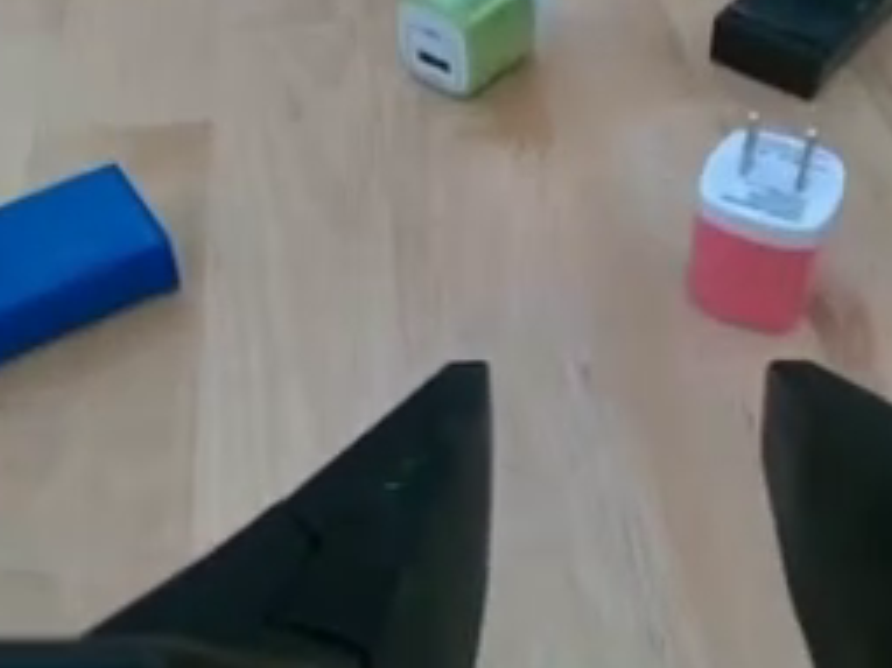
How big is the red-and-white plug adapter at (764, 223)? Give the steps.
True size ≈ 4.6 cm
Opposite edges: (747, 328), (780, 128)
Apparent size = √((780 - 747)² + (328 - 128)²) = 203 px
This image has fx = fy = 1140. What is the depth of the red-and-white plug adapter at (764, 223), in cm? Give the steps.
Distance from the camera = focal length · true size / apparent size = 1140 · 4.6 / 203 = 25.8 cm
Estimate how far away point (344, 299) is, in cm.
26.7
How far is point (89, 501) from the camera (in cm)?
22.6
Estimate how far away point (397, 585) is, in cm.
6.5
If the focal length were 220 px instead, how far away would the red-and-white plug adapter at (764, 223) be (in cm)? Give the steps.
Distance from the camera = focal length · true size / apparent size = 220 · 4.6 / 203 = 5.0 cm
